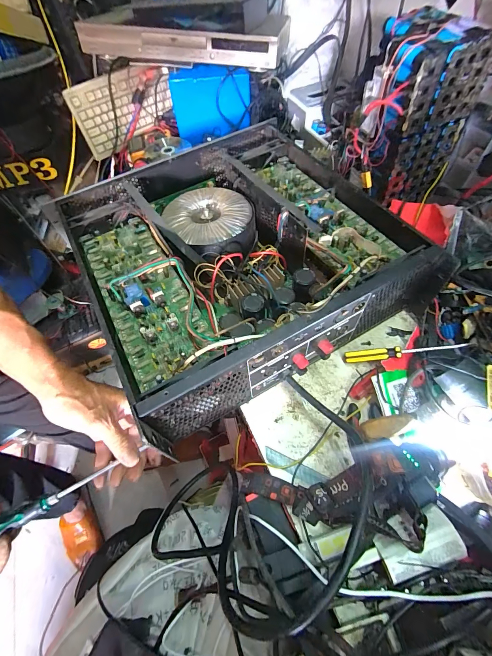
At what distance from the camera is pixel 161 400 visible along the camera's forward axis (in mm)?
305

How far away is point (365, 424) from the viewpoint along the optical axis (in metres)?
0.365

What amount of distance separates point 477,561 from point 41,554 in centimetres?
109.5

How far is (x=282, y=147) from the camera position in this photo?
576 millimetres

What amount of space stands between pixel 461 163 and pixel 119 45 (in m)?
0.715

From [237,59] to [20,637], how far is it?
143.7cm

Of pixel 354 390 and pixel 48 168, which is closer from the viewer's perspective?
pixel 354 390

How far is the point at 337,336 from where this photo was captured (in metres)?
0.417

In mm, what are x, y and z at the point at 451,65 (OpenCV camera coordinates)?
(259, -331, 378)

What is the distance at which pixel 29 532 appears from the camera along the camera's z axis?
90.0 centimetres

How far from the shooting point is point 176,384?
31.4 centimetres

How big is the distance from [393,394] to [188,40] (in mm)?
765

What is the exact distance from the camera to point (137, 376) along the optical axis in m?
0.361

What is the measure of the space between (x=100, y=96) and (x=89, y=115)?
0.052 metres

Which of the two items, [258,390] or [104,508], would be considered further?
[104,508]

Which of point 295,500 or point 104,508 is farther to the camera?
point 104,508

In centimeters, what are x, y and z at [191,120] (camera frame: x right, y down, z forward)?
(-13.6, -51.9, 74.8)

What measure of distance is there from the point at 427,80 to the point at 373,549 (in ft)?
1.830

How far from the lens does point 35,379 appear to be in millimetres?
346

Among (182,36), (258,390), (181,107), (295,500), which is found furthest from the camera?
(181,107)

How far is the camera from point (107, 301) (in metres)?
0.433

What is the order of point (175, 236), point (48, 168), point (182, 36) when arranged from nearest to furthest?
point (175, 236) < point (182, 36) < point (48, 168)

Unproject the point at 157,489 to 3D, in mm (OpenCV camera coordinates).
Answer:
(-279, 510, 943)
